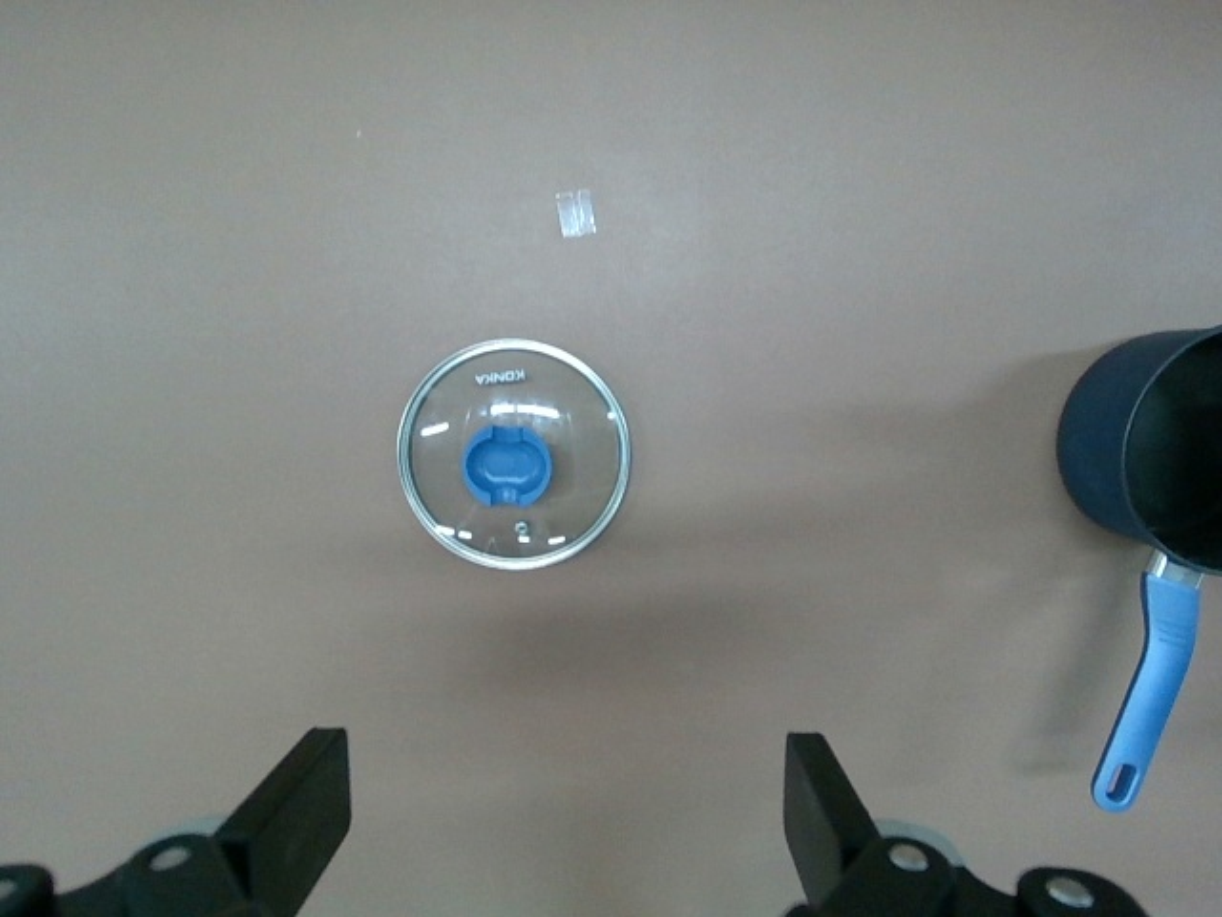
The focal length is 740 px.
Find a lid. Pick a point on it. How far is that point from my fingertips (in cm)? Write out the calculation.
Where the fingertips would meet: pixel (570, 746), depth: about 16.4 cm
Lid: pixel (512, 453), depth: about 50.5 cm
Forward = object depth - fingertip depth = 50.5 - 16.4 = 34.1 cm
Right of the fingertips: about -6.1 cm
Down from the fingertips: about -7.1 cm
Straight-line distance = sqrt(forward^2 + right^2 + down^2) = sqrt(34.1^2 + (-6.1)^2 + (-7.1)^2) = 35.4 cm
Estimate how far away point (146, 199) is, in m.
0.52
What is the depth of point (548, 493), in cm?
55.7
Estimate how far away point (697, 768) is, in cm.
59.3
